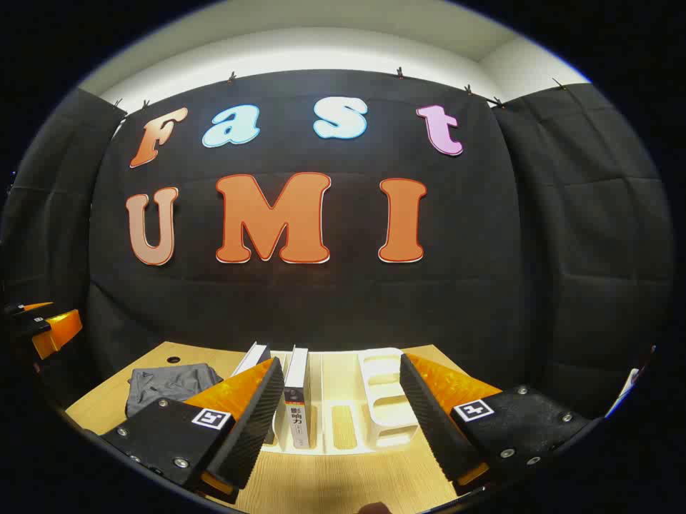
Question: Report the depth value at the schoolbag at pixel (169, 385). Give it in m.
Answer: 0.378 meters

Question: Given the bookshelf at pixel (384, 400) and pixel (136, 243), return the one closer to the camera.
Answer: the bookshelf at pixel (384, 400)

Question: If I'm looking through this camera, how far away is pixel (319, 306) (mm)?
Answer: 711 millimeters

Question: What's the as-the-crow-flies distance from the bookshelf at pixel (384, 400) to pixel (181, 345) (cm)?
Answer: 80.5 centimeters

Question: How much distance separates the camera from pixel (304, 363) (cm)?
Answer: 33.3 centimeters

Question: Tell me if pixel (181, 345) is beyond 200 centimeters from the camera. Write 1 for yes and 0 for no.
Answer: 0

